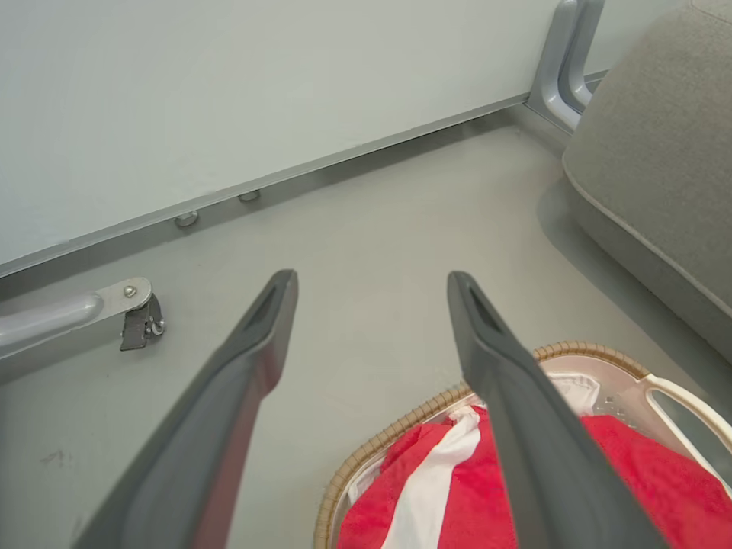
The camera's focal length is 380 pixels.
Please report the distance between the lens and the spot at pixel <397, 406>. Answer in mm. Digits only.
435
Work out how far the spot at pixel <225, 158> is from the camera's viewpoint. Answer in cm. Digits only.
49.9
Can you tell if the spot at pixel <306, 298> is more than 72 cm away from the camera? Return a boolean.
false
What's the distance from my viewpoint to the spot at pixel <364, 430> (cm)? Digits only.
42.1
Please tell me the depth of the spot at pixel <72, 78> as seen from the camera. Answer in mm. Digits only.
353
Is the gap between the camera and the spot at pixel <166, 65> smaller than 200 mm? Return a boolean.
false
